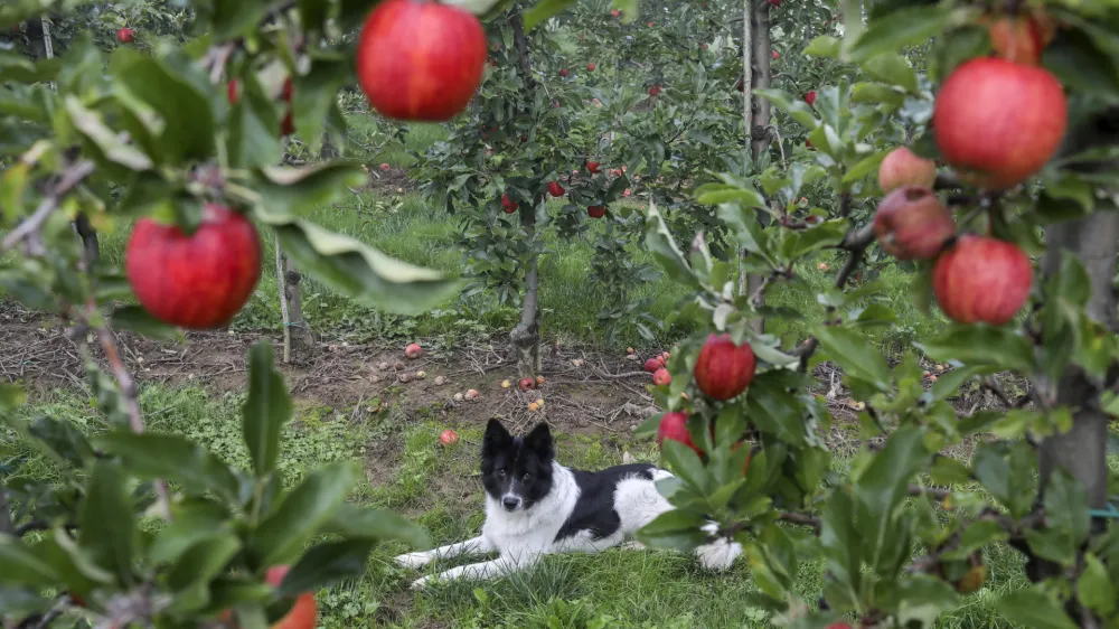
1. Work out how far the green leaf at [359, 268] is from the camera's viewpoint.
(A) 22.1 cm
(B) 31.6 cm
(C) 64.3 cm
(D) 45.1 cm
(C) 64.3 cm
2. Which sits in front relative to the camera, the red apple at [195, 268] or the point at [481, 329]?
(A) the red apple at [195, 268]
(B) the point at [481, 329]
(A) the red apple at [195, 268]
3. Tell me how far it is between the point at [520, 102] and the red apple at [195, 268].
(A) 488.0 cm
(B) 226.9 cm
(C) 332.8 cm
(B) 226.9 cm
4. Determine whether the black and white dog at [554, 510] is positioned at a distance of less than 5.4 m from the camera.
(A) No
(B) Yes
(B) Yes
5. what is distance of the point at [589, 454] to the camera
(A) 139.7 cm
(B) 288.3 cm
(B) 288.3 cm
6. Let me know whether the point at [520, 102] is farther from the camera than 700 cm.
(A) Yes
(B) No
(B) No
